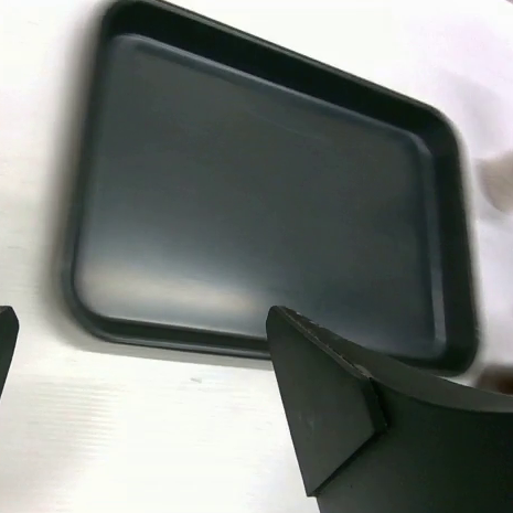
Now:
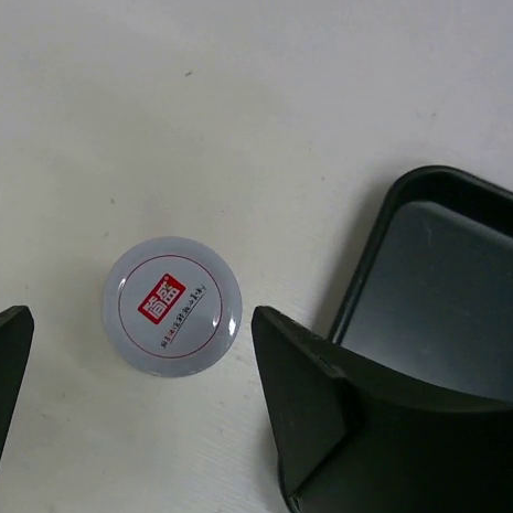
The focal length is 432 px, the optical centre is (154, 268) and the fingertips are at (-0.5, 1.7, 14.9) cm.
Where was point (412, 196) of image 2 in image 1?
[118, 30]
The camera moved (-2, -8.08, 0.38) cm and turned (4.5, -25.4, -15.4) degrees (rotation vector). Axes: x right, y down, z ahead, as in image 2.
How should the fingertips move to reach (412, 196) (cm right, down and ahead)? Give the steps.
In image 1: (118, 30)
Lens distortion: small
Without the rotation = (118, 30) rotated by (-4.5, 25.4, 15.4) degrees = (378, 78)
Parallax in y = 78 - 196 = -118 px
Pixels from centre = 78 - 268 = -190 px
Depth = (focal length * move down - pixels from centre * move ahead) / parallax = (432 * (-8.08) - (-190) * 0.38) / (-118) = (-3490.56 - (-72.2)) / (-118) = -3418.36 / (-118) = 29.0 cm
Right of the camera: about 17.5 cm
Down from the camera: about -4.9 cm
From the fingertips = (right, down, depth) - fingertips = (17.5, -4.9, 29.0) - (-0.5, 1.7, 14.9) = (18.0, -6.6, 14.1) cm
Is that point where the fingertips would close? no
